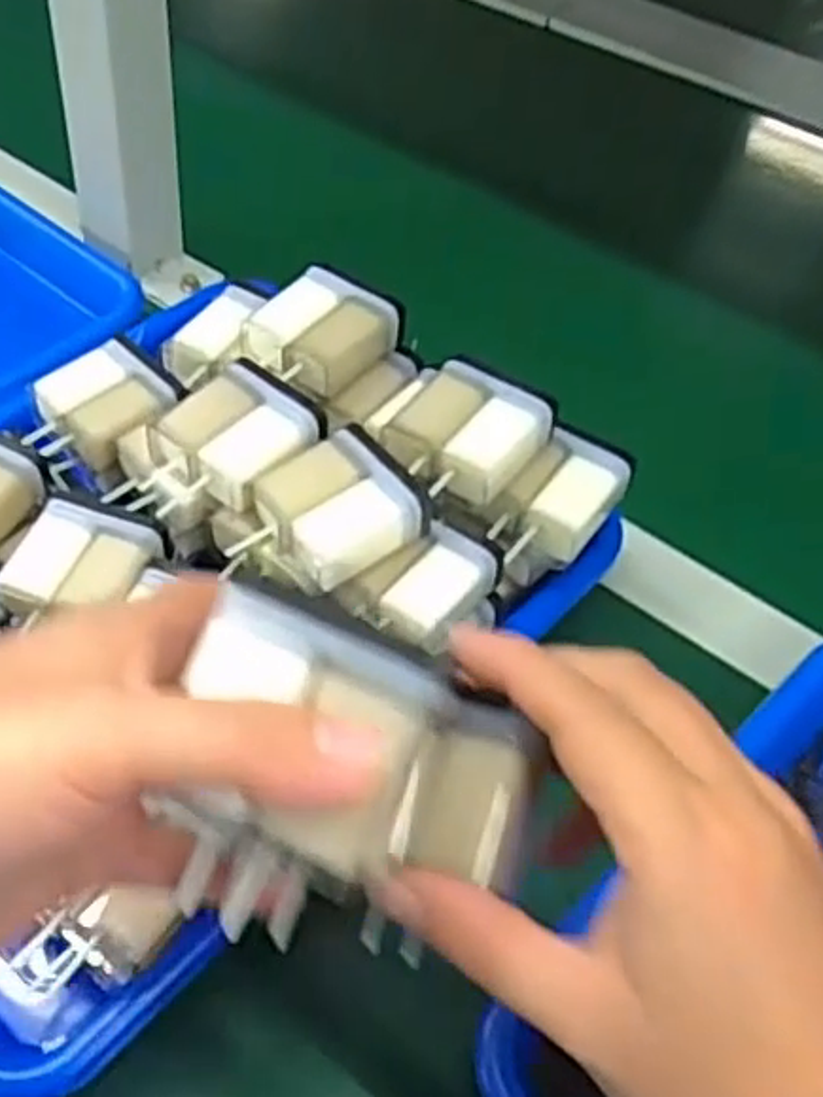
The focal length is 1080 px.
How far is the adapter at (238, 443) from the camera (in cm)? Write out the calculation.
Opposite edges: (132, 508), (276, 377)
True span ≈ 7.3 cm
Span in pixels = sqrt((276 - 132)^2 + (508 - 377)^2) = 195 px
Distance from the camera = focal length * true span / span in pixels = 1080 * 7.3 / 195 = 40.4 cm
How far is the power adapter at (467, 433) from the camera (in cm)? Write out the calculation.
Opposite edges: (512, 383), (427, 480)
True span ≈ 4.9 cm
Span in pixels = sqrt((512 - 427)^2 + (480 - 383)^2) = 129 px
Distance from the camera = focal length * true span / span in pixels = 1080 * 4.9 / 129 = 41.0 cm
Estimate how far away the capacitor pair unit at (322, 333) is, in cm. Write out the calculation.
Opposite edges: (267, 300), (377, 363)
True span ≈ 5.3 cm
Span in pixels = sqrt((377 - 267)^2 + (363 - 300)^2) = 127 px
Distance from the camera = focal length * true span / span in pixels = 1080 * 5.3 / 127 = 45.1 cm
